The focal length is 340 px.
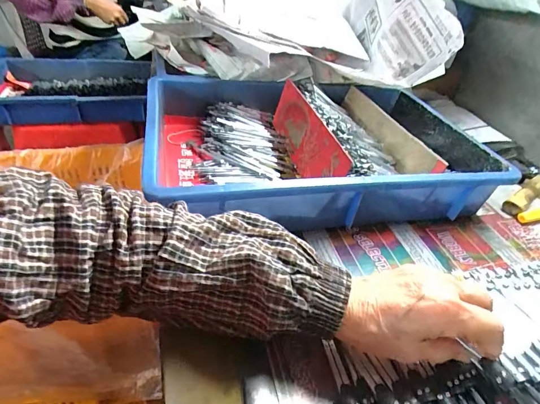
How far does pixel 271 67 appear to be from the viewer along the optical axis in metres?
0.499

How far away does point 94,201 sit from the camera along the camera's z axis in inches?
9.83

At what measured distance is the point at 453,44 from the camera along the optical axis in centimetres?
46.5

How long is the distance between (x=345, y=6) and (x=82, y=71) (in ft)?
2.607

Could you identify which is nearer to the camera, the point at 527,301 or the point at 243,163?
the point at 527,301

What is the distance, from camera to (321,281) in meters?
0.251

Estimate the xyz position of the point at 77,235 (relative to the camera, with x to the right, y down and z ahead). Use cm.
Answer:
(-12.7, 2.2, 22.6)

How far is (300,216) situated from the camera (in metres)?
0.375

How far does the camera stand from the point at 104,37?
1078 millimetres

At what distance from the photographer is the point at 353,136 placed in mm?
419

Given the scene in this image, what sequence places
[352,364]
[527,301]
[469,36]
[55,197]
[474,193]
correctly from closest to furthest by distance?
[55,197] < [352,364] < [527,301] < [474,193] < [469,36]

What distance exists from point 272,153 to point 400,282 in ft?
0.949

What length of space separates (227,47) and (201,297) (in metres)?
0.426

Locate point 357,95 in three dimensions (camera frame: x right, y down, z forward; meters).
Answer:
(0.137, -0.168, 0.537)

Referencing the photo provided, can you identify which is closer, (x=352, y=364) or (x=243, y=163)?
(x=352, y=364)

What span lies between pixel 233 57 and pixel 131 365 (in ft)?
1.758

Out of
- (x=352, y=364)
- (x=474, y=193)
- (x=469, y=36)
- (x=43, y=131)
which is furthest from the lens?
(x=43, y=131)

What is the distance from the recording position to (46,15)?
997 millimetres

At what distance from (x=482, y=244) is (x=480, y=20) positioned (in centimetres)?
44.5

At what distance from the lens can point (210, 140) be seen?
485mm

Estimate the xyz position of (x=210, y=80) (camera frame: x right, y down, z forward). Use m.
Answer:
(-0.091, -0.187, 0.529)

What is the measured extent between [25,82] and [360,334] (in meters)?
1.113

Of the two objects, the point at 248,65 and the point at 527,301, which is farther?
the point at 248,65
